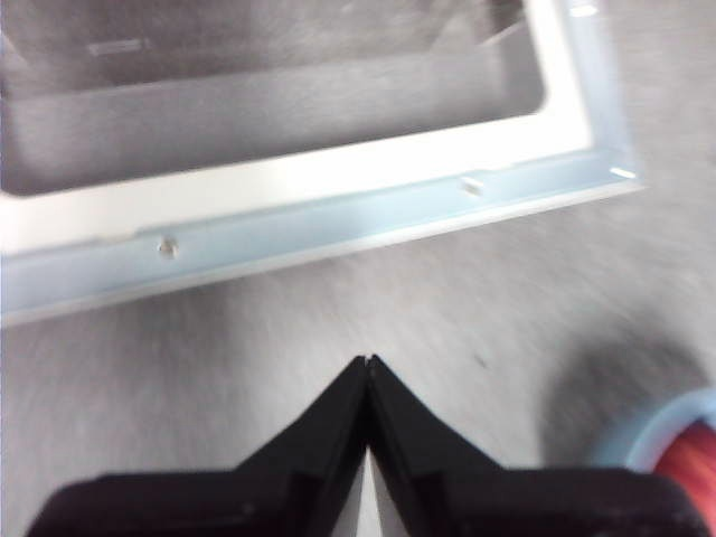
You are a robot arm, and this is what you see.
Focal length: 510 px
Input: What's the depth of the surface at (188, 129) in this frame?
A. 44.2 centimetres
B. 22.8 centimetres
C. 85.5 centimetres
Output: B
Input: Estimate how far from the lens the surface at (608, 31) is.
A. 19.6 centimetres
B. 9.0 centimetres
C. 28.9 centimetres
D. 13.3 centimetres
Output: C
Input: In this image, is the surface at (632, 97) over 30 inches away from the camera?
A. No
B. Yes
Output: A
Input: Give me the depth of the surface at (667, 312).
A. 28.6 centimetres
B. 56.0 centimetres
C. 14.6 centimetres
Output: A
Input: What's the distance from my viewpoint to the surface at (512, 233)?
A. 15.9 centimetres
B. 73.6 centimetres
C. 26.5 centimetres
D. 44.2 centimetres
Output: C
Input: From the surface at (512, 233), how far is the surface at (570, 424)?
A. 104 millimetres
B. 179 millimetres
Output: A
